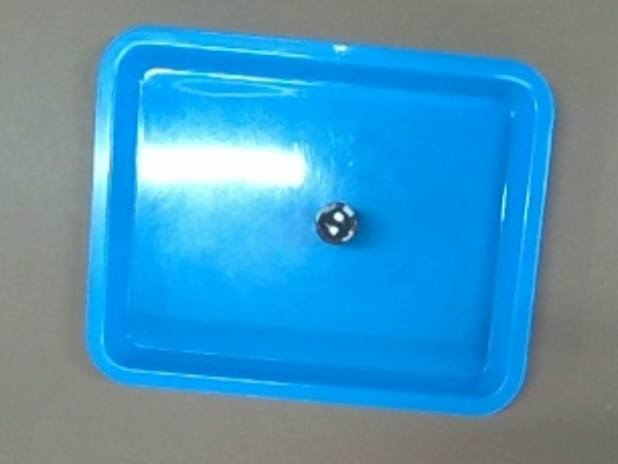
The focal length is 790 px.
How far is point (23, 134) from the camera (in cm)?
59.9
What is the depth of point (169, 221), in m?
0.608
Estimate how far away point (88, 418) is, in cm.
62.7
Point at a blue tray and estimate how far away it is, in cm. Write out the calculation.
Location: (317, 225)
Opposite edges: (94, 201), (538, 241)
Size in the image = √((538 - 94)² + (241 - 201)²) = 446 px
True size ≈ 33.4 cm
Depth = focal length × true size / size in the image = 790 × 33.4 / 446 = 59.2 cm
